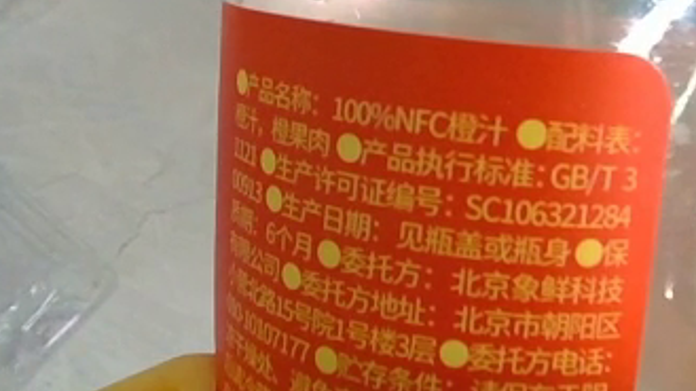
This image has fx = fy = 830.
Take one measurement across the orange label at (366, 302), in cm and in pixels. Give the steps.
True span: about 3.6 cm
Endpoints: (218, 299), (643, 310)
Span in pixels = sqrt((643 - 218)^2 + (310 - 299)^2) = 425 px
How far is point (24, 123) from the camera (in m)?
0.366
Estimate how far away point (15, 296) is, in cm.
32.0
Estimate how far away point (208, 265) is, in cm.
39.2
